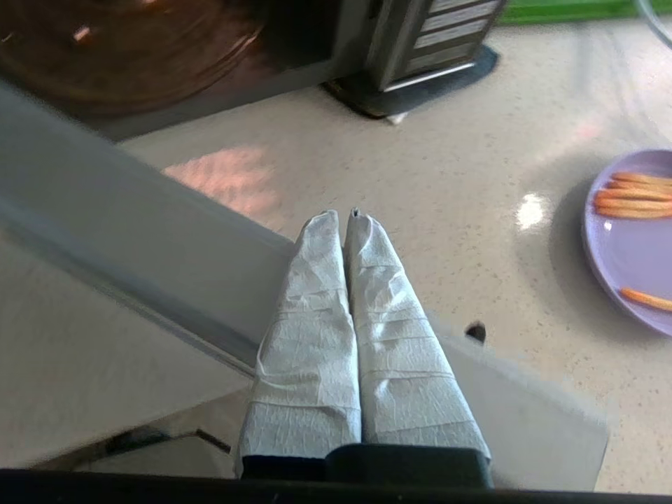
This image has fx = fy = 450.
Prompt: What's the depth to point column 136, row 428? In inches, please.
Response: 13.6 in.

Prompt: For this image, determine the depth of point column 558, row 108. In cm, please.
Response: 49.1 cm.

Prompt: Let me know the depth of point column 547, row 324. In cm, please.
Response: 43.3 cm.

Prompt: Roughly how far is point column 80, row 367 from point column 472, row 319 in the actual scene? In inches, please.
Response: 13.2 in.

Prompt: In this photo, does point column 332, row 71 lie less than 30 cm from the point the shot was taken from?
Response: No.

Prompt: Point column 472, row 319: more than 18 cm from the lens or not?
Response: Yes.

